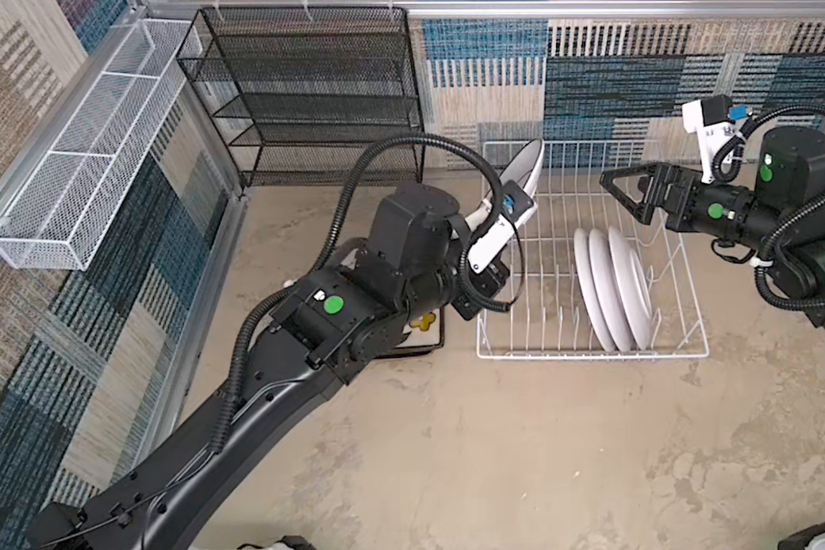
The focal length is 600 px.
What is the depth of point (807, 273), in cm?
52.1
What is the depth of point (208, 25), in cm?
95.1
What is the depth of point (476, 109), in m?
1.155
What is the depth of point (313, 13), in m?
0.937
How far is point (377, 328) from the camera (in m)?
0.470
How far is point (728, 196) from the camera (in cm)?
61.0
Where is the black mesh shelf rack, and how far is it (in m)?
(301, 95), 1.117 m
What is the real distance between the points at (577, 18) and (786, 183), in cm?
58.4
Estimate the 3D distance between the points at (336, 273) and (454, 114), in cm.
69.3
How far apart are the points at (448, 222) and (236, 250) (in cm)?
77.1
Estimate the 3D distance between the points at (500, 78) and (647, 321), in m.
0.515
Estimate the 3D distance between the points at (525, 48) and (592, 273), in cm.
43.8
